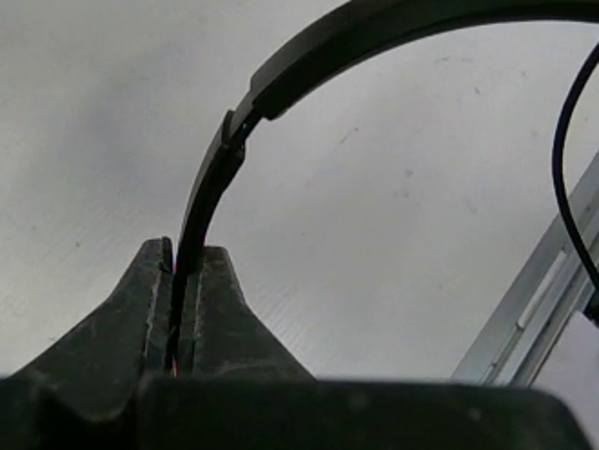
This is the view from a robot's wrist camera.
The metal rail at x=556, y=285 lies at roughly 534 millimeters from the camera.
As far as I can tell, the spot at x=445, y=93 is 545 millimeters from the camera.
Looking through the camera, the spot at x=385, y=29 is about 113 millimeters away.
Between the spot at x=532, y=360 and the spot at x=22, y=13, the one more in the foreground is the spot at x=22, y=13.
Looking through the camera, the spot at x=427, y=15 is about 112 millimeters away.
The z-distance from the camera to the spot at x=594, y=371 is 528 millimeters.
